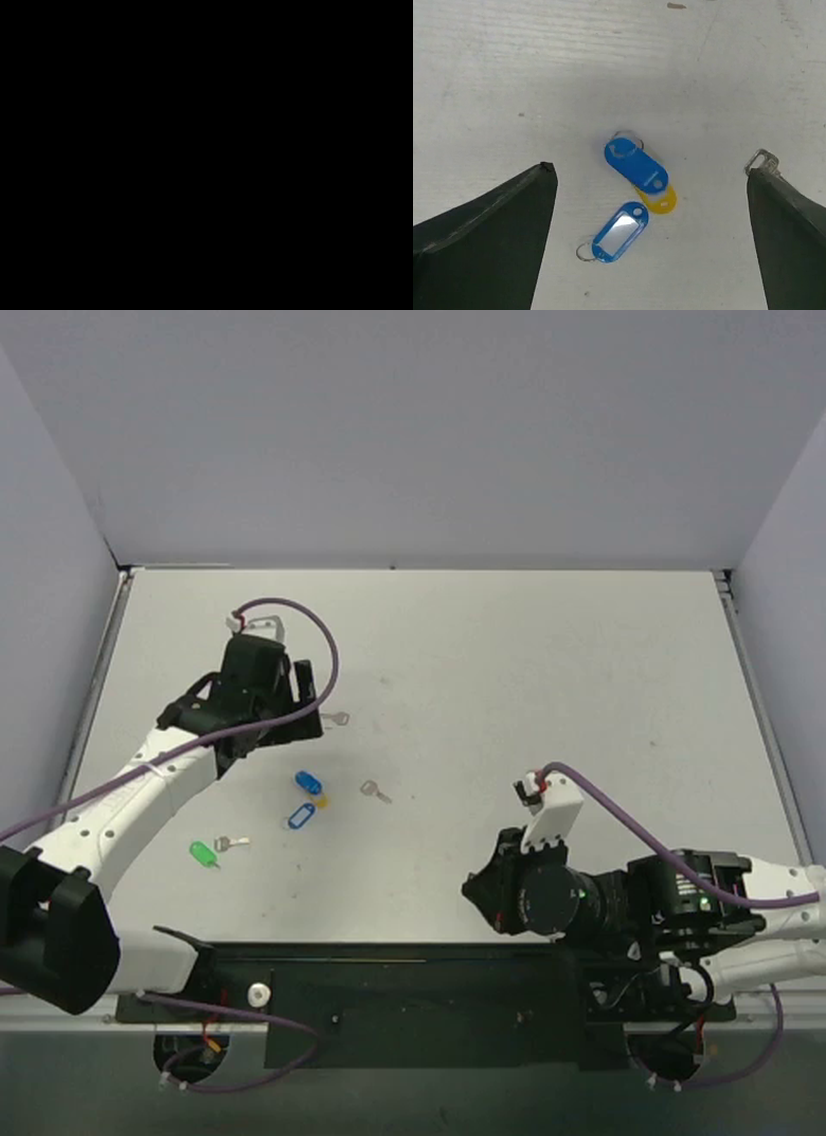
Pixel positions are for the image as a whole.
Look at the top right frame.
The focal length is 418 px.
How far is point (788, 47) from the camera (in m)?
0.29
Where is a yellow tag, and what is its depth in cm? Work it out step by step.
Pixel: (660, 202)
Edges: (642, 200), (677, 199)
Apparent size = √((677 - 642)² + (200 - 199)²) = 35 px
True size ≈ 2.5 cm
Depth = focal length · true size / apparent size = 418 · 2.5 / 35 = 29.9 cm
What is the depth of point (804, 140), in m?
0.30
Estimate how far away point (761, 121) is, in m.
0.30
